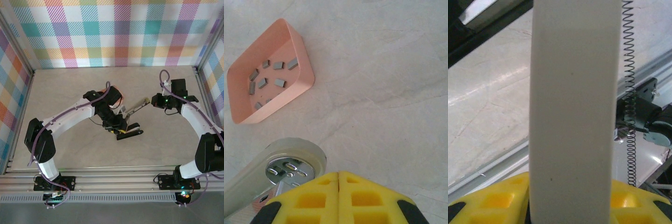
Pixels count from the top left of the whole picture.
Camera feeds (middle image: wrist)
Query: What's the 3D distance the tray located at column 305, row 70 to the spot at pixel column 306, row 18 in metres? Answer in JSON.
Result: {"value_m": 0.120}
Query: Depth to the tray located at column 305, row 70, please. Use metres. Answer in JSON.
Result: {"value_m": 0.280}
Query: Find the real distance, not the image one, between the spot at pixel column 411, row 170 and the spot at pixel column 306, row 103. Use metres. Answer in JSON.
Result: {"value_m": 0.184}
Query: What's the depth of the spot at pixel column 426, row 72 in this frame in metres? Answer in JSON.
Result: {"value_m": 0.216}
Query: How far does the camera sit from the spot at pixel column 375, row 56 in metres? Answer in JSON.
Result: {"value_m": 0.253}
